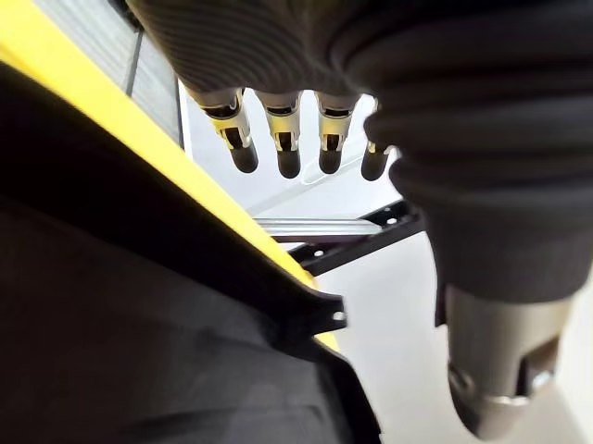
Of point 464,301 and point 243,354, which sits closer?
point 464,301

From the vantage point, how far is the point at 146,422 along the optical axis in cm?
11.0

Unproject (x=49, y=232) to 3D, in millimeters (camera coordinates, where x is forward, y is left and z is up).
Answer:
(102, 89, 2)

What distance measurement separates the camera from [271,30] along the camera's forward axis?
6.9 centimetres

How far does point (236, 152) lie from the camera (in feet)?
0.531

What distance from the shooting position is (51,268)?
9.9cm

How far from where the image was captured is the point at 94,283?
11.0 centimetres

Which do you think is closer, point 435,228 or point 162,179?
point 435,228

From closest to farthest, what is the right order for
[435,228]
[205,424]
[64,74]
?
[435,228] → [64,74] → [205,424]

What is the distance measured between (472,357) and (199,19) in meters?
0.110

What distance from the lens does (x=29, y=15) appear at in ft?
0.306

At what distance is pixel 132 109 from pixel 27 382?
0.344ft

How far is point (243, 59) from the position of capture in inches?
3.12

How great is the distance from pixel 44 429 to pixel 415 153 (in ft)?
0.415

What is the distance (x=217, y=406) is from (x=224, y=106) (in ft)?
0.448

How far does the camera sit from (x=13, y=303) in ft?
0.285

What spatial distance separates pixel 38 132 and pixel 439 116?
10.4 centimetres

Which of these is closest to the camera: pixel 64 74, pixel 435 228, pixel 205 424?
pixel 435 228

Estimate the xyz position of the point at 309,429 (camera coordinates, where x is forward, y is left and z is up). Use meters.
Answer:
(0.196, -0.004, -0.129)

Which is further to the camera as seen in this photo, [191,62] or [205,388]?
[205,388]

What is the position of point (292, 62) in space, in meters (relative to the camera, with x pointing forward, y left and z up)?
(0.078, 0.003, 0.047)

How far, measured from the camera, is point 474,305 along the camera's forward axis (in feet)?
0.231

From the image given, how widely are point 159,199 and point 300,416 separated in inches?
6.56
